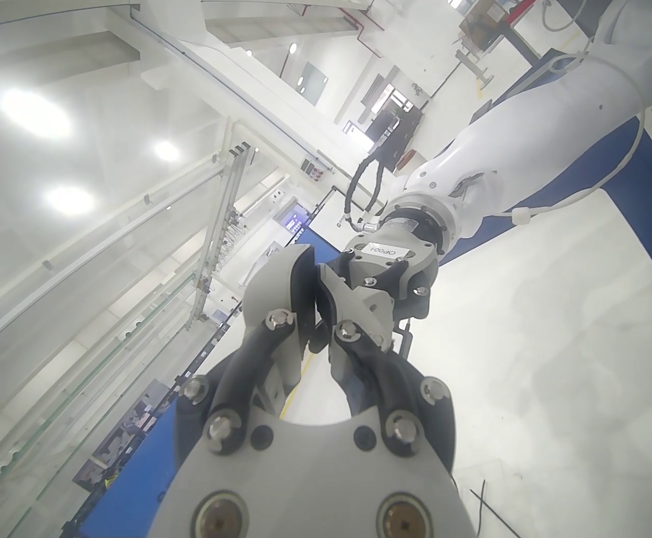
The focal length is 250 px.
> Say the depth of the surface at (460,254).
0.75 meters
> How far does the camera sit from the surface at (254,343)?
0.08 meters
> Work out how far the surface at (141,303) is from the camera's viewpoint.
5.23 meters
